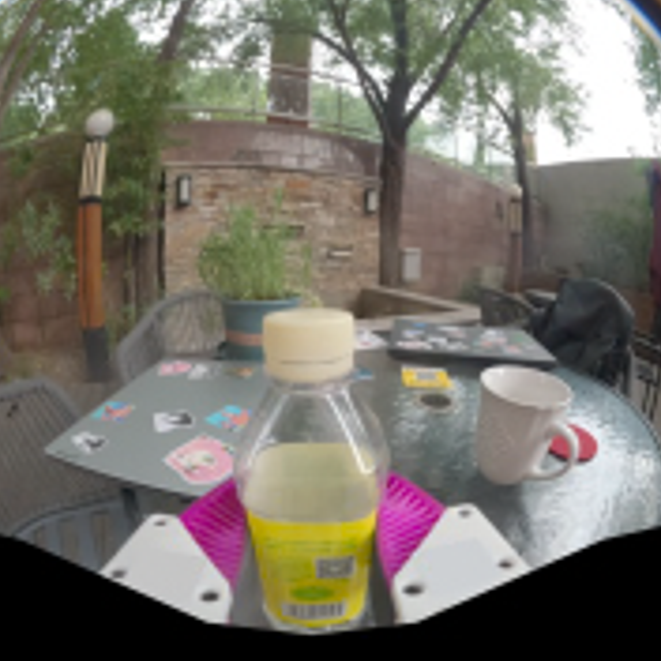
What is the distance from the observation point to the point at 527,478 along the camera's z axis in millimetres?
241

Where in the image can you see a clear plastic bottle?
[313,475]

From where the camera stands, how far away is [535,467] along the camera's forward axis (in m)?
0.236

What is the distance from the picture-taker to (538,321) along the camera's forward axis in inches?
32.55

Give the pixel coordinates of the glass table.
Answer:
(118, 445)

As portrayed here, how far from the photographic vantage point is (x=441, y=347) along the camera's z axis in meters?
0.612

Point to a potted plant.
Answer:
(257, 276)

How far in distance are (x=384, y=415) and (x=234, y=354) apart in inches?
10.62

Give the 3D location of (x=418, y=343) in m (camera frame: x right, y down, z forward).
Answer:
(0.174, 0.025, 0.632)

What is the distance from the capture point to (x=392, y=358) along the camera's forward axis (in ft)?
1.992

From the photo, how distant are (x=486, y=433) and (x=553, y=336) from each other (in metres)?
0.666

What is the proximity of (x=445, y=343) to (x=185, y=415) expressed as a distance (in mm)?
499

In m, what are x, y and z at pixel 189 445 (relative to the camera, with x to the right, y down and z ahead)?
(-0.135, 0.111, 0.283)

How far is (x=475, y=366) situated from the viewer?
0.574 meters

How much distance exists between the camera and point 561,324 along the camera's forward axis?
70.7cm

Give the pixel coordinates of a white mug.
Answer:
[520,418]

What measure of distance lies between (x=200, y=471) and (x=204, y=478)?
0.013 m

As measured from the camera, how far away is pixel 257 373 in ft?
1.522
